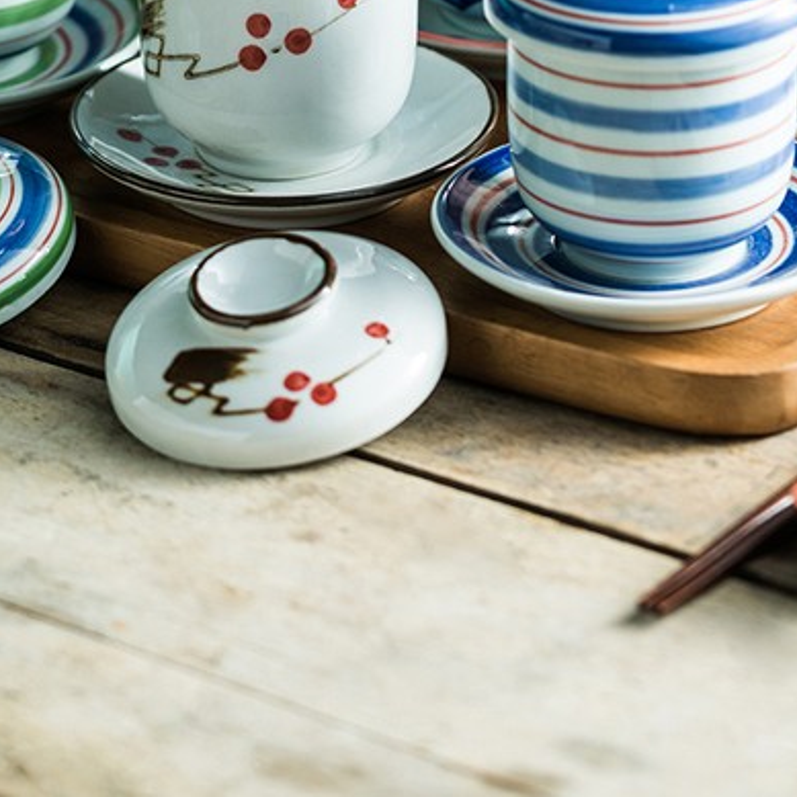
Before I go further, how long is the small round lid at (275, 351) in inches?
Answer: 3 inches
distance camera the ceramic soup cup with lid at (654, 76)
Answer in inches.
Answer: 33 inches
